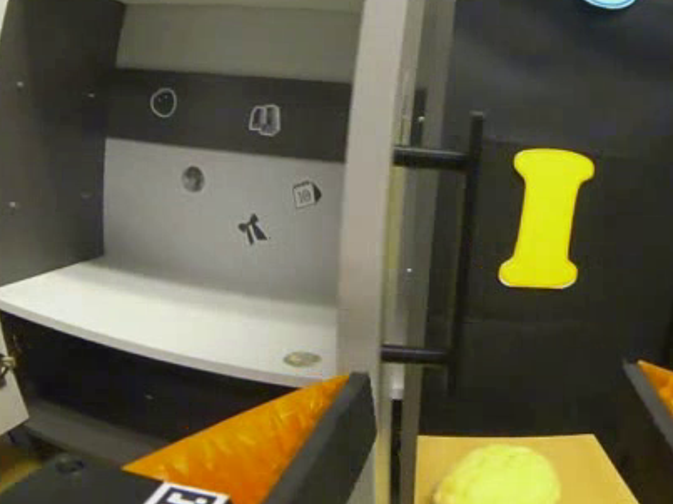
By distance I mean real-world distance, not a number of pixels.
Tell me how far it is between point column 319, row 359 and point column 648, row 284.
30.8 inches
From where this photo was taken, how far away is point column 217, row 99?
29.6 inches
in the picture how much farther away point column 535, row 40 is than point column 293, row 194
5.2 inches
Out of point column 319, row 359 and point column 648, row 284, which one is the farther away?
point column 648, row 284
Which is farther from the spot the photo was taken from, point column 318, row 401 or point column 556, row 331?
point column 556, row 331
